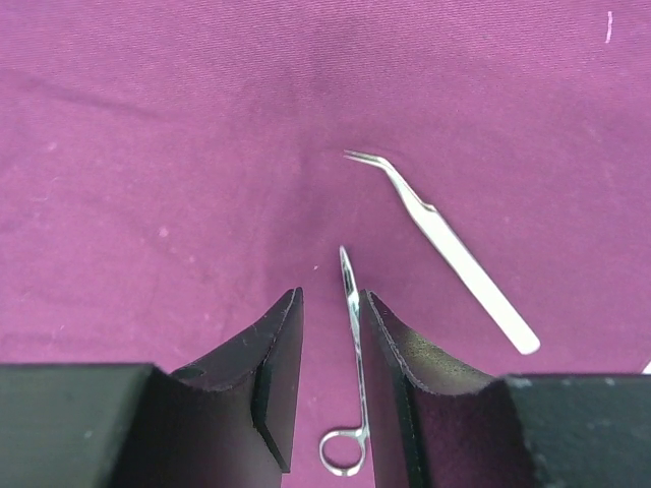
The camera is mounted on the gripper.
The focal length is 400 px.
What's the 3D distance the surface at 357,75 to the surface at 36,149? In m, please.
About 0.134 m
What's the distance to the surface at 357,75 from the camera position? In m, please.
About 0.145 m
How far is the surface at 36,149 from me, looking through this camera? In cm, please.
About 16.3 cm
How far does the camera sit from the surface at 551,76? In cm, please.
About 14.0 cm
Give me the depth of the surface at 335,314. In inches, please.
About 7.0 in
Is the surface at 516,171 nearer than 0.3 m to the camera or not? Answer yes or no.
Yes
